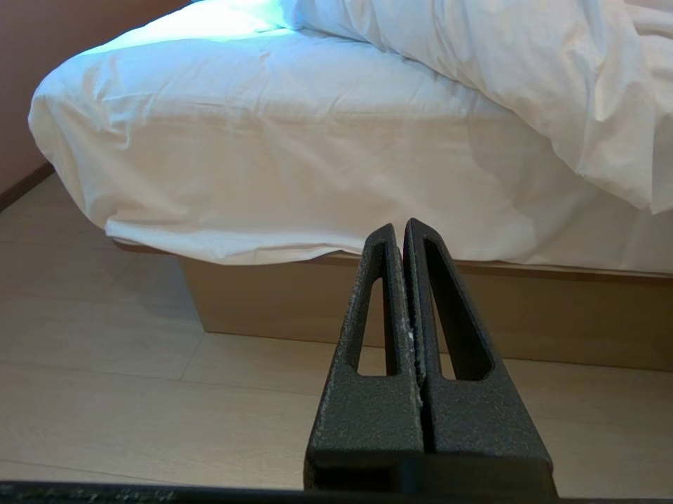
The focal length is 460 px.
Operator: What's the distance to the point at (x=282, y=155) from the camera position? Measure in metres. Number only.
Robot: 0.665
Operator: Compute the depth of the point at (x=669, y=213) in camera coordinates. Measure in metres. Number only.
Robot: 0.575
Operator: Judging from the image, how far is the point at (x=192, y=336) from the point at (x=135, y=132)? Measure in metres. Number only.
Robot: 0.490
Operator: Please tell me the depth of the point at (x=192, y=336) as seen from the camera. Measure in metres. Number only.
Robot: 1.029
